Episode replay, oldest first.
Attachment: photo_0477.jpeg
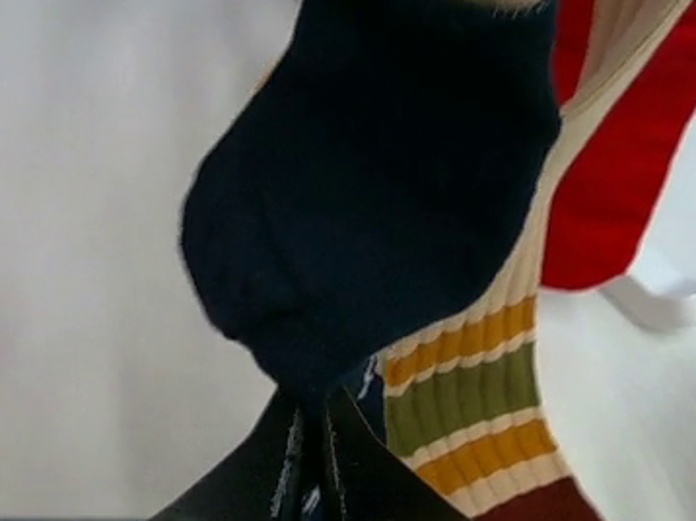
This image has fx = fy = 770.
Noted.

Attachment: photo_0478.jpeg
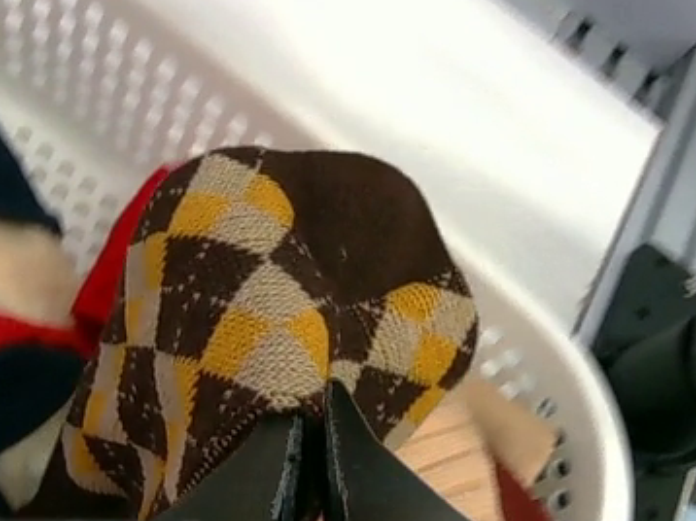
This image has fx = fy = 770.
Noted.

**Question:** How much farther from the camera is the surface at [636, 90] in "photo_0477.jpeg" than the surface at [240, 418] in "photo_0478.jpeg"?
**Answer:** 17 cm

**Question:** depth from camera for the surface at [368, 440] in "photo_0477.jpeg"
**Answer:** 11 cm

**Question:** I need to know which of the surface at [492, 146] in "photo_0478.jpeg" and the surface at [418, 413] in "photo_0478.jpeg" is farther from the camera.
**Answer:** the surface at [492, 146] in "photo_0478.jpeg"

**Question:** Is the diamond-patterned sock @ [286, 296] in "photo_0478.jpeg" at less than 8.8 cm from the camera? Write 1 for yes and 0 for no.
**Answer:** 0

